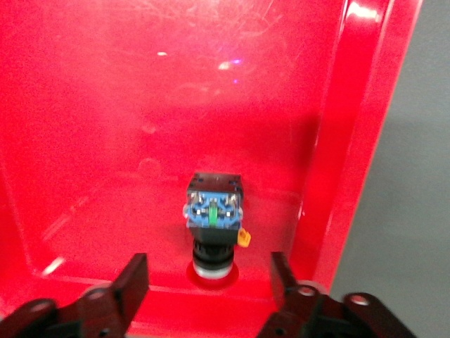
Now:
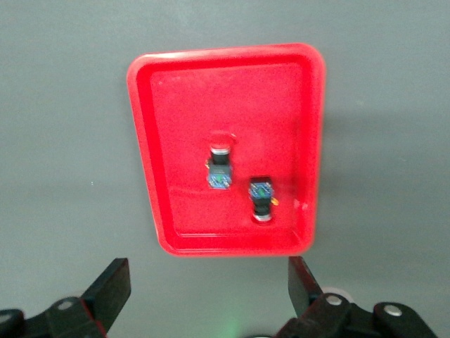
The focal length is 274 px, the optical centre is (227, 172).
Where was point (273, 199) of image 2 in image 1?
[243, 231]
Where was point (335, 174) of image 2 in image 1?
[392, 193]
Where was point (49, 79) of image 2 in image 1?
out of view
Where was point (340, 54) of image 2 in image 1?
out of view
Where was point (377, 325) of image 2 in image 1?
on the gripper
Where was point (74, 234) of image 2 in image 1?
out of view
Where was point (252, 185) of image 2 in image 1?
[191, 195]
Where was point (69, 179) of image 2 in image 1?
out of view
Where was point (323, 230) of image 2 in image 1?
hidden
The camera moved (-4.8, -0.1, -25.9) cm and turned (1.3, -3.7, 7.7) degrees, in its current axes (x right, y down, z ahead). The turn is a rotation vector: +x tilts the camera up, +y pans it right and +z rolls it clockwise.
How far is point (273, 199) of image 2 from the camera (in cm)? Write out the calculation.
In image 1: (243, 231)
Lens distortion: small
Corrected for the turn = (243, 231) rotated by (-1.3, 3.7, -7.7) degrees = (269, 234)
Parallax in y = 234 - 199 = 35 px
Pixels from centre = 234 - 172 = 62 px
Depth = (focal length * move down - pixels from centre * move ahead) / parallax = (274 * (-0.1) - 62 * (-25.9)) / 35 = (-27.4 - (-1605.8)) / 35 = 1578.4 / 35 = 45.1 cm
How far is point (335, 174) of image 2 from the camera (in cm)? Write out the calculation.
In image 1: (392, 193)
Lens distortion: small
Corrected for the turn = (392, 193) rotated by (-1.3, 3.7, -7.7) degrees = (419, 176)
Parallax in x = 419 - 335 = 84 px
Pixels from centre = 419 - 227 = 192 px
Depth = (focal length * move right - pixels from centre * move ahead) / parallax = (274 * (-4.8) - 192 * (-25.9)) / 84 = (-1315.2 - (-4972.8)) / 84 = 3657.6 / 84 = 43.5 cm
